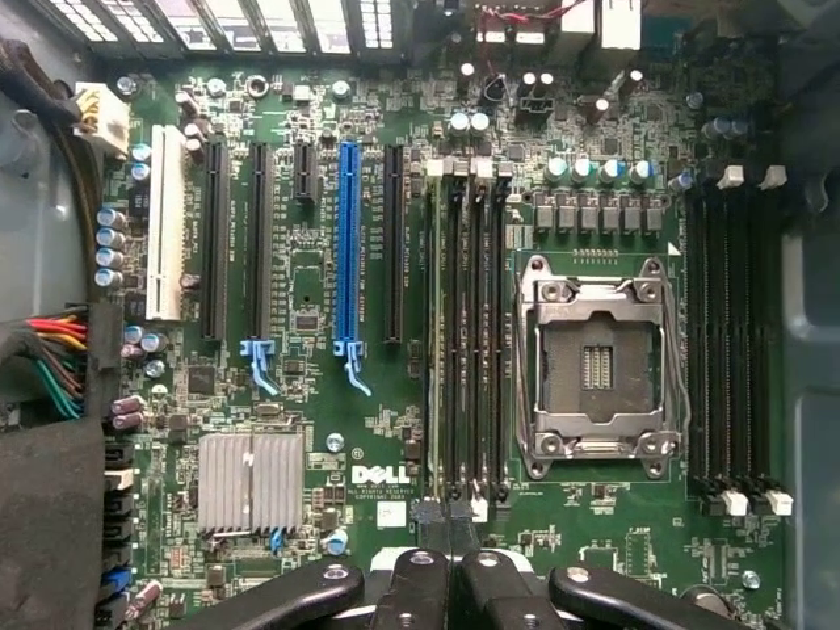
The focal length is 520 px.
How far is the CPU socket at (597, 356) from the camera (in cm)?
24.1
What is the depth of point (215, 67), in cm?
24.6
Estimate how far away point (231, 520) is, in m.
0.229
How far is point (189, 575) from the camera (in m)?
0.235
